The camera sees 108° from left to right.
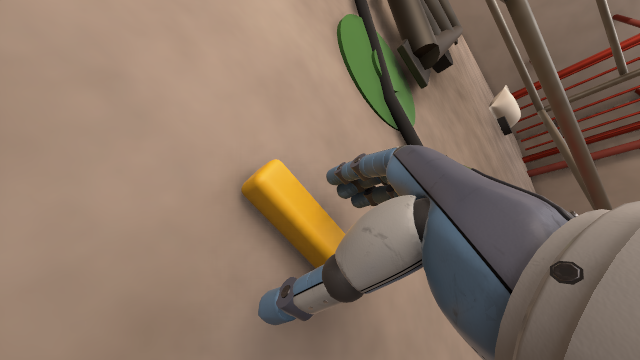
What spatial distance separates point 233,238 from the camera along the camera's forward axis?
14.8 cm

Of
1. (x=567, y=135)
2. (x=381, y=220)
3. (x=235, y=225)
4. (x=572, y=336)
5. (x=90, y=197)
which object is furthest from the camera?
(x=567, y=135)

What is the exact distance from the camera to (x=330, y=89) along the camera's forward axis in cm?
28.6

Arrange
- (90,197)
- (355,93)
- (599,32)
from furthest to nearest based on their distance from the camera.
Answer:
1. (599,32)
2. (355,93)
3. (90,197)

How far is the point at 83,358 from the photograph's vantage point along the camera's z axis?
0.305 feet

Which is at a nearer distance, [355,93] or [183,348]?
[183,348]

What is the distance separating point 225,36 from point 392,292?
0.933 ft

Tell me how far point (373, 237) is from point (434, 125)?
1.804 feet

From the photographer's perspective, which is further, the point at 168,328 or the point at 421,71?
the point at 421,71

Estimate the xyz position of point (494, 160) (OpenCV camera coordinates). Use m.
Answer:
(0.742, -0.083, 0.998)

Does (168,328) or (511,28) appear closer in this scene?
(168,328)

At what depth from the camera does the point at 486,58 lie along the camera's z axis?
2.23m

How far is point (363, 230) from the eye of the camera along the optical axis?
8.2 cm

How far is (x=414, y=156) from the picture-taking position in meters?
0.10

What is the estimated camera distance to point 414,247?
0.07 m

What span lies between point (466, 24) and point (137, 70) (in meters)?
2.81

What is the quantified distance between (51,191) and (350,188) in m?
0.16

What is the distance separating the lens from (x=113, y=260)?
10.8 cm

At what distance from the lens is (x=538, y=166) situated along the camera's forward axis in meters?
2.14

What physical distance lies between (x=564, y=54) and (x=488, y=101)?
99.9 centimetres

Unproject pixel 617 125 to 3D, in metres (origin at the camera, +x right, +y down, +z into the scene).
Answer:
(2.450, -0.449, 1.934)

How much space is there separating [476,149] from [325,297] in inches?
35.47

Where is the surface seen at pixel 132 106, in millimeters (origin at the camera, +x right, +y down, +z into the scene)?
(-107, -42, 134)
